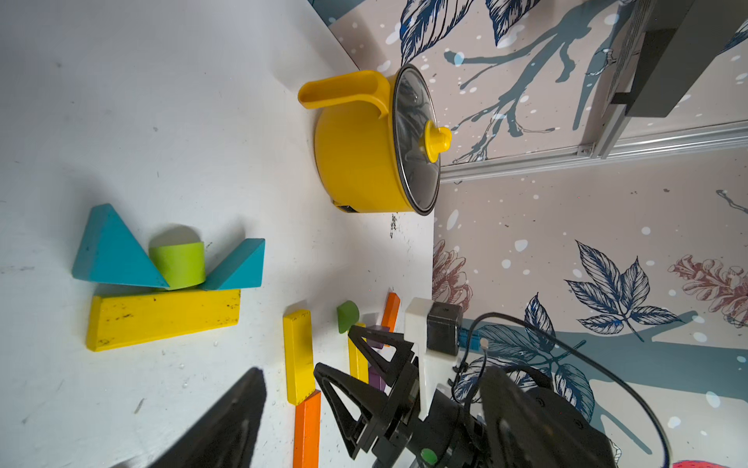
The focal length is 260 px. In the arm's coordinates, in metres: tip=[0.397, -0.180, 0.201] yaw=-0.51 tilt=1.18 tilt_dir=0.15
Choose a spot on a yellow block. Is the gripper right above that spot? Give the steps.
Yellow block: at (128, 320)
Where the gripper would land: (148, 328)
Offset right in the image ≈ -0.011 m
Offset up in the image ≈ 0.007 m
Image right, in the arm's axes = (cos(yaw), sin(yaw)) = (cos(-0.51), sin(-0.51)) = (0.873, -0.488)
Image up, in the arm's axes = (-sin(yaw), cos(yaw)) = (0.488, 0.873)
Move = offset right * image right + offset up * image up = -0.011 * (0.873, -0.488) + 0.007 * (0.488, 0.873) = (-0.006, 0.011) m
Target = tip + move = (0.397, -0.180) + (-0.006, 0.011) = (0.391, -0.169) m
Distance to move = sqrt((-0.006)^2 + 0.011^2) = 0.013 m
Lined up (within 0.02 m)? 0.013 < 0.02, so yes
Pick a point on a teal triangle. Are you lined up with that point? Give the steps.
Teal triangle: at (113, 260)
Where the gripper would land: (148, 328)
Offset right in the image ≈ -0.025 m
Offset up in the image ≈ 0.041 m
Image right, in the arm's axes = (cos(yaw), sin(yaw)) = (cos(-0.51), sin(-0.51)) = (0.873, -0.488)
Image up, in the arm's axes = (-sin(yaw), cos(yaw)) = (0.488, 0.873)
Move = offset right * image right + offset up * image up = -0.025 * (0.873, -0.488) + 0.041 * (0.488, 0.873) = (-0.002, 0.048) m
Target = tip + move = (0.397, -0.180) + (-0.002, 0.048) = (0.395, -0.132) m
Distance to move = sqrt((-0.002)^2 + 0.048^2) = 0.048 m
Lined up (within 0.02 m)? 0.048 >= 0.02, so no
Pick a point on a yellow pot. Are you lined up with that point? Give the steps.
Yellow pot: at (380, 142)
Where the gripper would land: (148, 328)
Offset right in the image ≈ 0.150 m
Offset up in the image ≈ 0.160 m
Image right, in the arm's axes = (cos(yaw), sin(yaw)) = (cos(-0.51), sin(-0.51)) = (0.873, -0.488)
Image up, in the arm's axes = (-sin(yaw), cos(yaw)) = (0.488, 0.873)
Move = offset right * image right + offset up * image up = 0.150 * (0.873, -0.488) + 0.160 * (0.488, 0.873) = (0.209, 0.066) m
Target = tip + move = (0.397, -0.180) + (0.209, 0.066) = (0.606, -0.114) m
Distance to move = sqrt(0.209^2 + 0.066^2) = 0.219 m
Lined up (within 0.02 m)? 0.219 >= 0.02, so no
